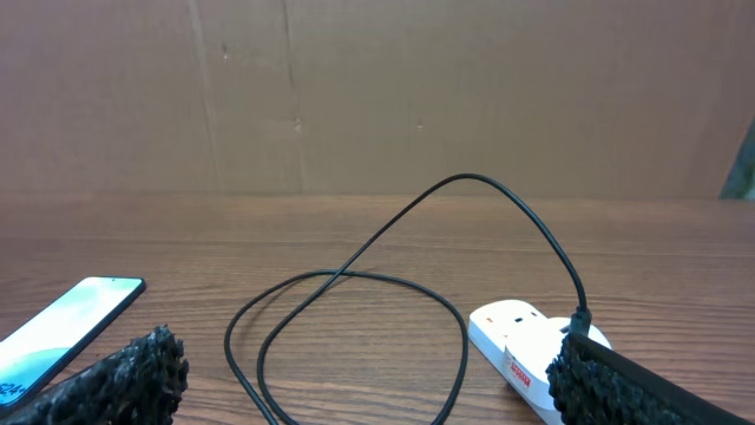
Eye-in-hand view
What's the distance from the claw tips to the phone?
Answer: 38.7 cm
